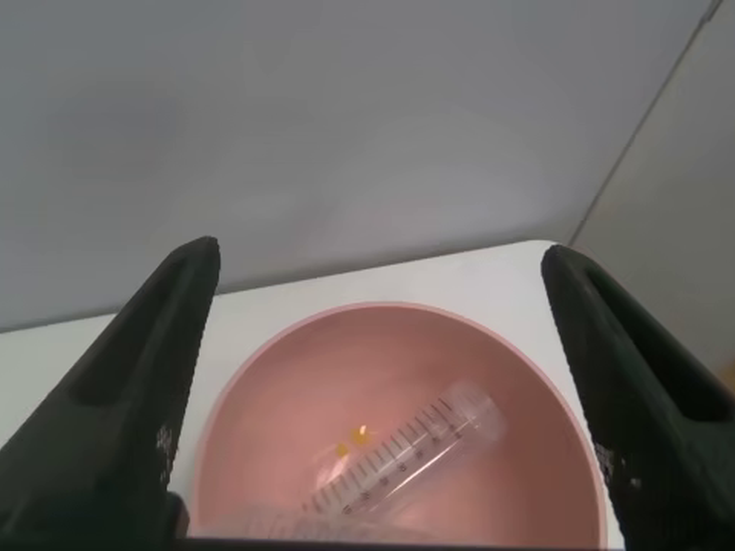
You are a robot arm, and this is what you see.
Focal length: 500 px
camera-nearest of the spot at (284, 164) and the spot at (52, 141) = spot at (52, 141)
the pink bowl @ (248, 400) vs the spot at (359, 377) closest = pink bowl @ (248, 400)
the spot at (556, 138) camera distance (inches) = 11.1
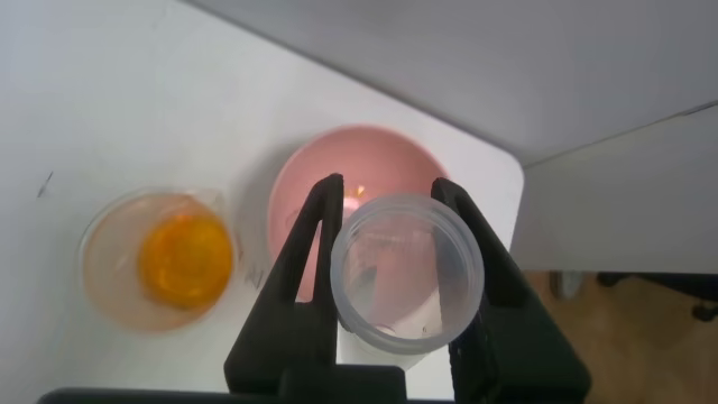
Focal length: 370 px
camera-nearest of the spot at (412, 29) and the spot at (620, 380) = spot at (412, 29)
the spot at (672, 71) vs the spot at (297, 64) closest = spot at (672, 71)
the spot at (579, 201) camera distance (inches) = 18.6
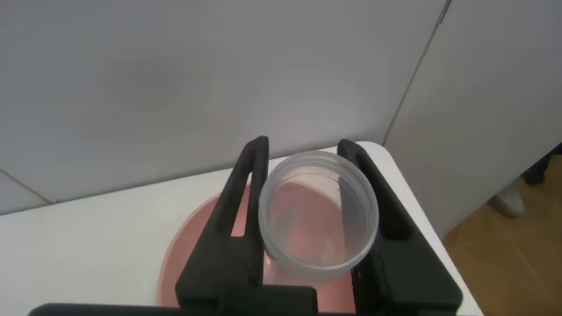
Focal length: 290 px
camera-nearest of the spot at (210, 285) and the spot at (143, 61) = spot at (210, 285)
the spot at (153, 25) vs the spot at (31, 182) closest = spot at (153, 25)
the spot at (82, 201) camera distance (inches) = 11.9
